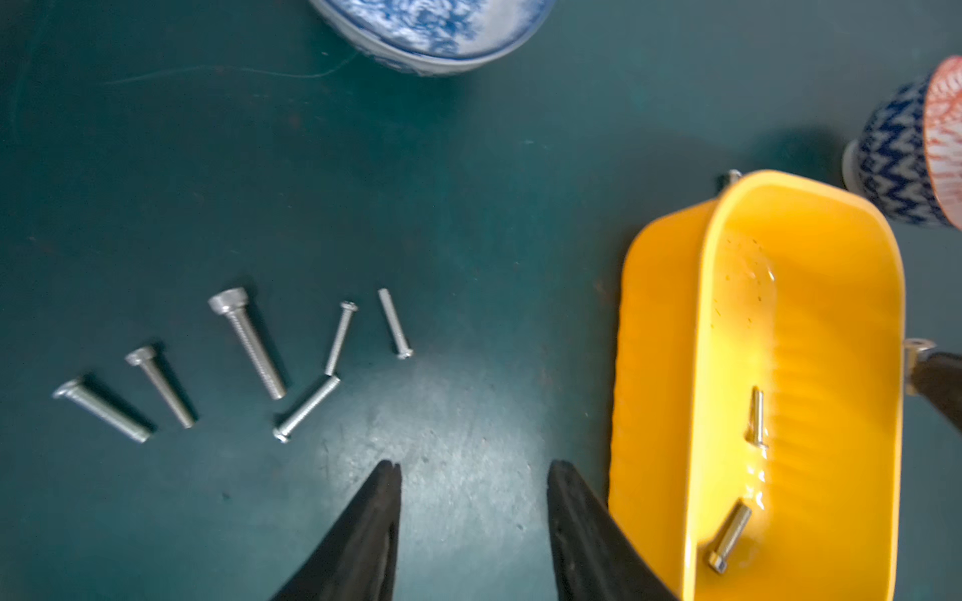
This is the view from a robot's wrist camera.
Q: wrist cam says up or down from the tool axis for the blue-and-white bowl at (x=419, y=36)?
A: up
Q: What lateral and vertical jog brings the TCP onto the line toward the thin screw at (x=142, y=357) in millimeters?
A: left: 132 mm, up: 6 mm
Q: is the blue-and-white bowl at (x=419, y=36) more right than the gripper fingers
Return a boolean.
A: false
Q: What forward advance puts the fingertips level with the blue-and-white bowl at (x=419, y=36) in millimeters?
A: ~130 mm
Q: Along the approach direction, how far must the gripper still advance to reach the thin screw at (x=142, y=357) in millimeters?
A: ~45 mm
